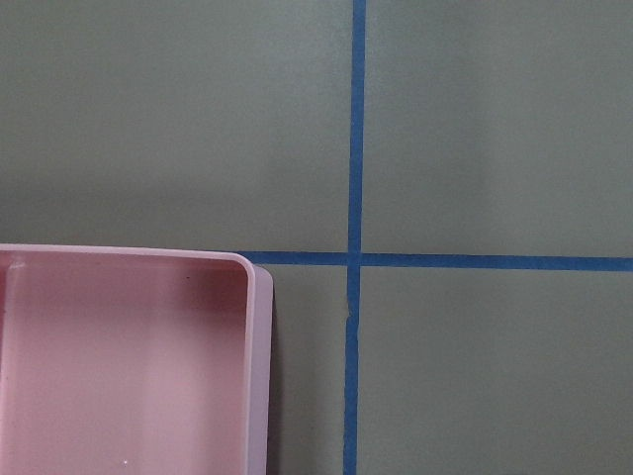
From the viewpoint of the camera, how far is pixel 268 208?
36.9cm

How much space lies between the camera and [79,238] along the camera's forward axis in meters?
0.380

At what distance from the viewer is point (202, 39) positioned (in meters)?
0.383

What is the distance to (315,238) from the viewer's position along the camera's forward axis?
14.32 inches

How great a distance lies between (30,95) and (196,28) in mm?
156

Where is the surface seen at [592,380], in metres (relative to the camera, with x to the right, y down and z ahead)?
(0.205, 0.108, 0.340)

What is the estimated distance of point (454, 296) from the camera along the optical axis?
13.86 inches

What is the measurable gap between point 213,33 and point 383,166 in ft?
0.596

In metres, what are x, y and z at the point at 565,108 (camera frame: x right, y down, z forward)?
(0.192, -0.099, 0.354)

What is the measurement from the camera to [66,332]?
373 millimetres

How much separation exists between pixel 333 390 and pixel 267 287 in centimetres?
10.1

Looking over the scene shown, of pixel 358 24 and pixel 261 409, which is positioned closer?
pixel 261 409

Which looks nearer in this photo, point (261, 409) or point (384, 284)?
point (261, 409)

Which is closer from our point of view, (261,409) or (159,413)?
(261,409)

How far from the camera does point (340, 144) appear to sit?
1.204 ft

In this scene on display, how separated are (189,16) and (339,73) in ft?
0.452

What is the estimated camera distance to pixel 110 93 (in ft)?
1.268

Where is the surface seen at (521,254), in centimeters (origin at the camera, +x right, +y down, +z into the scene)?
(15.6, 1.4, 35.0)

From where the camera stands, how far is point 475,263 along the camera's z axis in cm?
35.2

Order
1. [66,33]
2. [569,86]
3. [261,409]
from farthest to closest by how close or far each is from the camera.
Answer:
1. [66,33]
2. [569,86]
3. [261,409]

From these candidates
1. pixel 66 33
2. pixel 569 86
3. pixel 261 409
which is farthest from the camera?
pixel 66 33

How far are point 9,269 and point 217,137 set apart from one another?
20.5 cm

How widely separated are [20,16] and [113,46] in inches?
3.65
